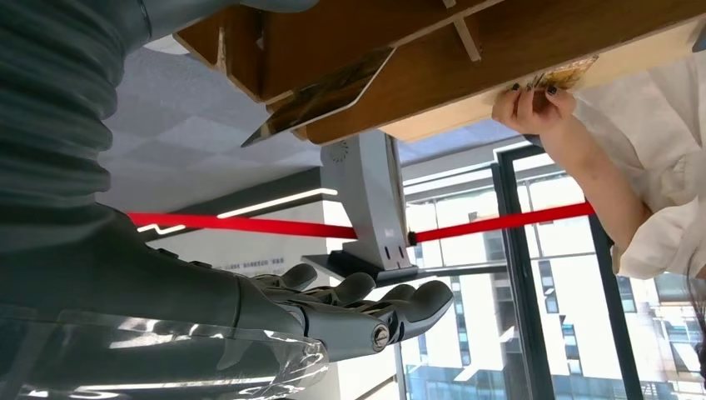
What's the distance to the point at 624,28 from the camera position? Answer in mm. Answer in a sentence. The range from the camera to the point at 624,28 is 130 millimeters.
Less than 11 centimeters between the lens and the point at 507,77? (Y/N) N
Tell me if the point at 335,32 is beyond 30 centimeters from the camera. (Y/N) N
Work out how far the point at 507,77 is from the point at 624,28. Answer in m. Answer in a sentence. A straight line from the point at 507,77 to the point at 624,28 would be 0.041 meters long.
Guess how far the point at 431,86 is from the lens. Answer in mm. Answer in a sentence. From the lens, the point at 431,86 is about 169 millimeters away.
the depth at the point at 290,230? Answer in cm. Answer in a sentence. The distance between the lens and the point at 290,230 is 98.8 centimeters.
